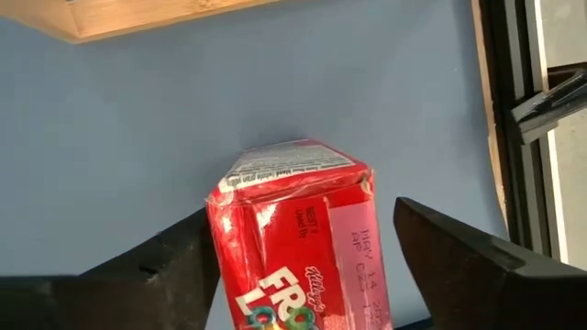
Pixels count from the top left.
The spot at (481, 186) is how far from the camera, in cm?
Estimated at 21.4cm.
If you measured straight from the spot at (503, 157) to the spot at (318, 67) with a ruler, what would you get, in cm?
Close to 14.3cm.
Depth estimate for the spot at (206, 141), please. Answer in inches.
Maybe 7.4in.
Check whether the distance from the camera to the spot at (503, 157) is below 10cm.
no
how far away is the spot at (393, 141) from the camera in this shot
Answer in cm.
It's roughly 20.2cm from the lens.
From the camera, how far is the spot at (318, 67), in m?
Close to 0.189m.
